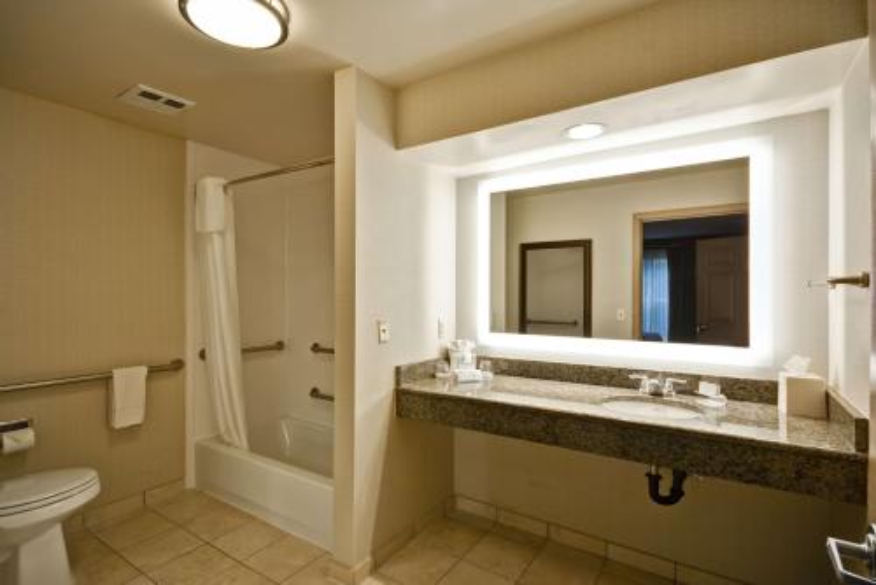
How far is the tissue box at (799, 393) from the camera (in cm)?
153.1
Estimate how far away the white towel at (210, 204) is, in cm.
261.9
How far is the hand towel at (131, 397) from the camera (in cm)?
237.9
